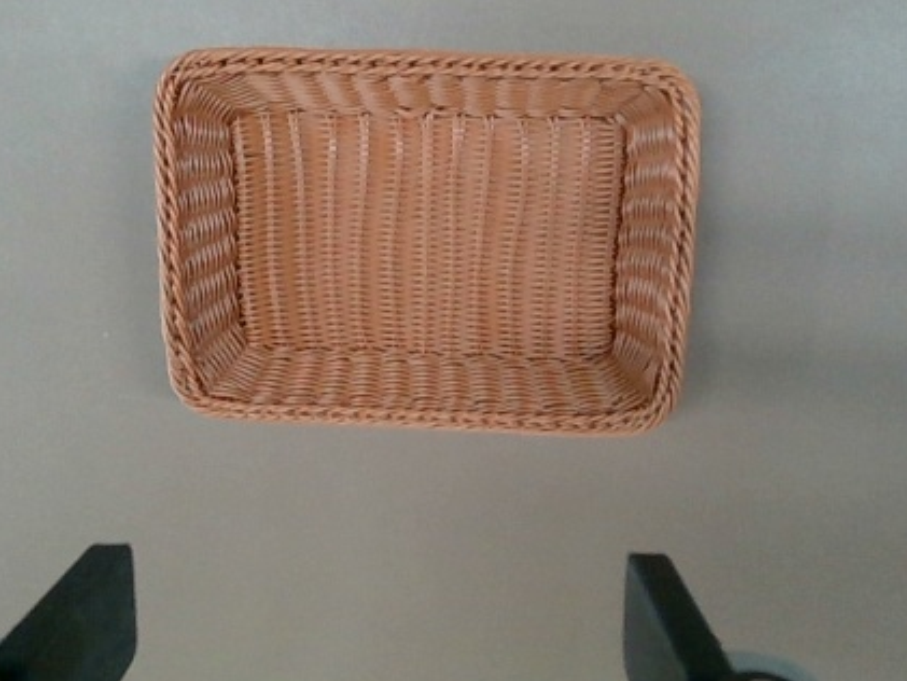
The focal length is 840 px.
To get the brown wicker basket at pixel [429, 63] straight ahead of the gripper, up or down in its camera view? Reply in plain English. Answer: Up, toward the brown wicker basket at pixel [429, 63].
I need to line up with the brown wicker basket at pixel [429, 63]. How far sideways? Reply in plain English. Answer: Should be 0.3 in right.
How far forward until the jaws are level with the brown wicker basket at pixel [429, 63]? Reply in plain English. Answer: About 14.5 in.
